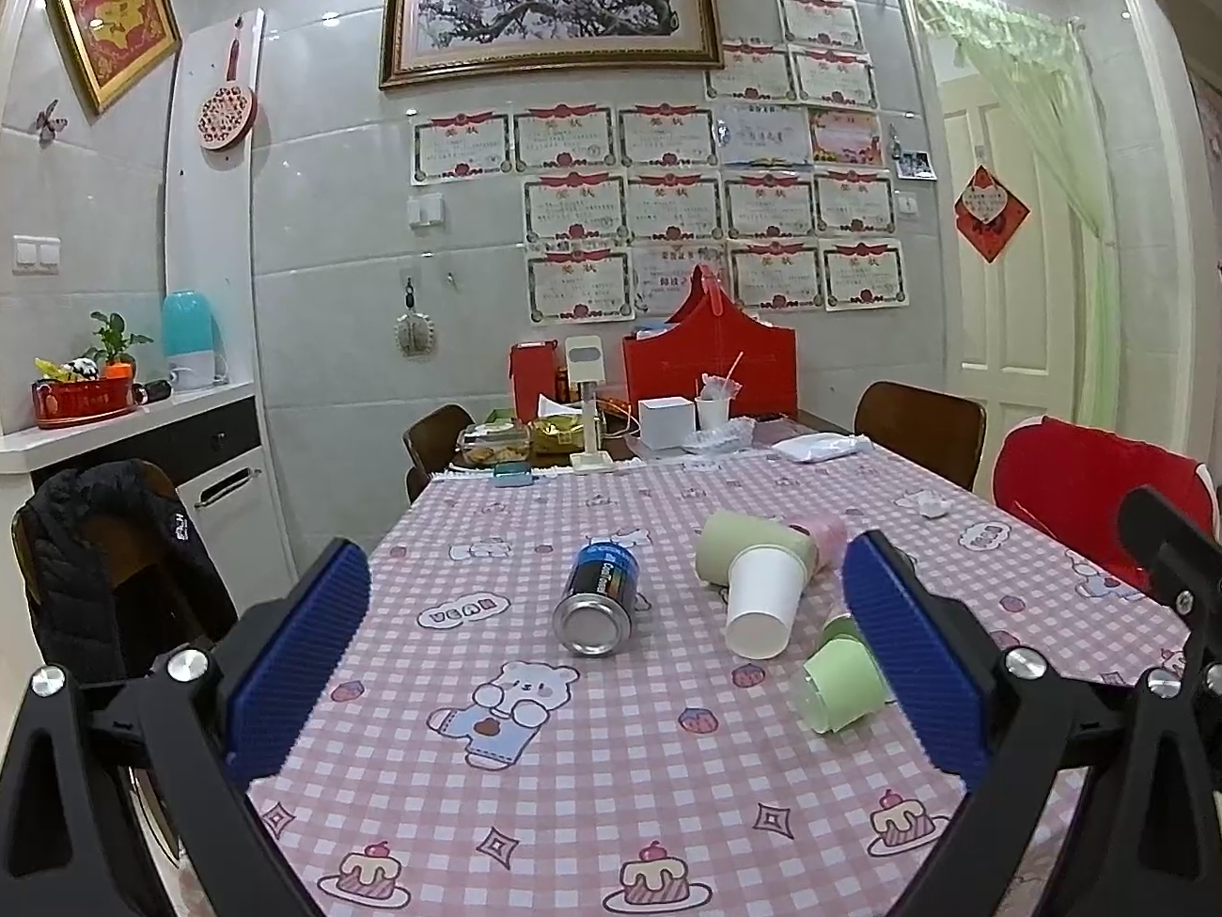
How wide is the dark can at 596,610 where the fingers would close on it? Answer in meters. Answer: 0.060
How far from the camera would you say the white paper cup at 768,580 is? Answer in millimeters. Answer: 448
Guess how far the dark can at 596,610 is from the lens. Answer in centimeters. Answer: 43.9
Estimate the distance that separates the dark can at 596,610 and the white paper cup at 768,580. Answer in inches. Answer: 5.7
